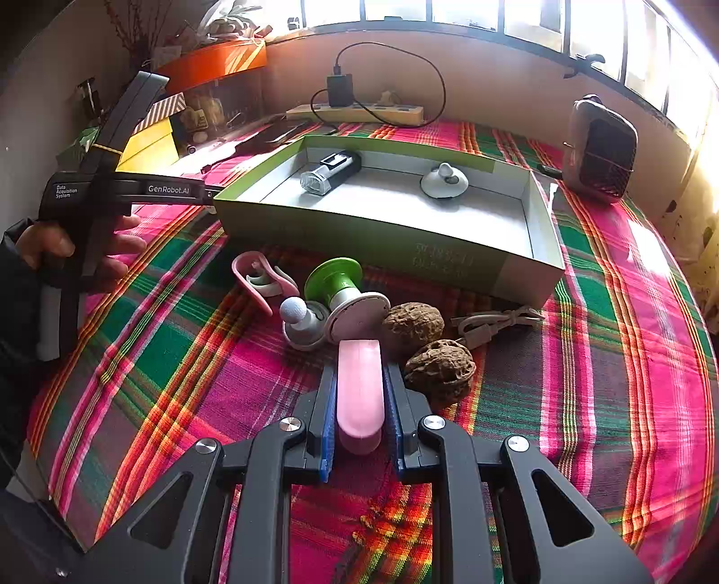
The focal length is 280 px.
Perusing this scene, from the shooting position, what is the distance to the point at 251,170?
0.688 feet

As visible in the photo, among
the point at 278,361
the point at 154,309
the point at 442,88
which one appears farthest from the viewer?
the point at 442,88

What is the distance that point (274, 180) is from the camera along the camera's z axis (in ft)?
0.802

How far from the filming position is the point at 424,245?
0.477 feet

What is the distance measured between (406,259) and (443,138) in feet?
1.023

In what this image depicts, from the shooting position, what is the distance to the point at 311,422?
0.261ft

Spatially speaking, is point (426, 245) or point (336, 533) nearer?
point (336, 533)

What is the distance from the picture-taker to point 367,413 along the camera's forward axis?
0.315 feet

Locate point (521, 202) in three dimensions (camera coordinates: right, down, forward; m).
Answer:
(0.161, -0.097, 0.225)

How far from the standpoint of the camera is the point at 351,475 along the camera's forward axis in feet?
0.327

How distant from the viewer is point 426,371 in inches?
4.09

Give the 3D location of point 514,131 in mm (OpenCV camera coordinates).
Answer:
(322, -349, 421)

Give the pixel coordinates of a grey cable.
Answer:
(478, 336)

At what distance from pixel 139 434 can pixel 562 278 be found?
11.68 inches

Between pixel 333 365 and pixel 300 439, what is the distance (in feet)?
0.143

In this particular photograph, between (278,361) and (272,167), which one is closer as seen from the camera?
(278,361)

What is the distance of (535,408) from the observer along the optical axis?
111 millimetres

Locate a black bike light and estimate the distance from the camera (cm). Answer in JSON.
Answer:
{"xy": [330, 173], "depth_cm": 23.0}

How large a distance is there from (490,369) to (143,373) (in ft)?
0.665
